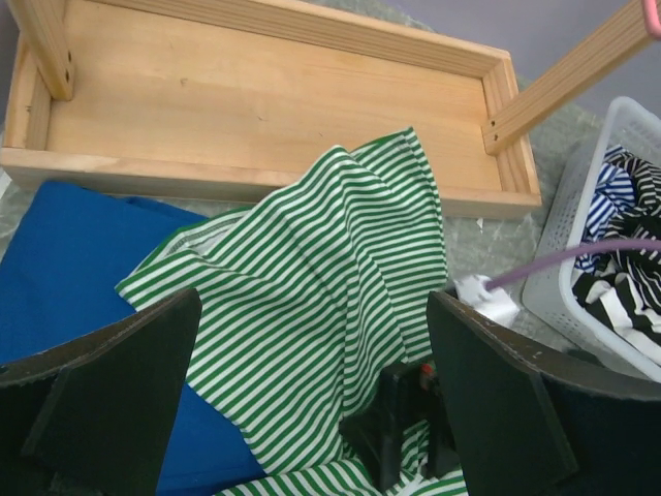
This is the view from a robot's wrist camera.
how far sideways is the blue cloth @ column 79, row 240 from the tool tip
In millimetres, please. Roughly is fine.
206 left

Euclidean distance, fingertips → the green-striped cloth @ column 315, row 279 (millimetres)? Roughly is fine.
242

How far are the fingers' ends from the wooden post @ column 623, row 36 (millimetres)? Roughly is fine.
434

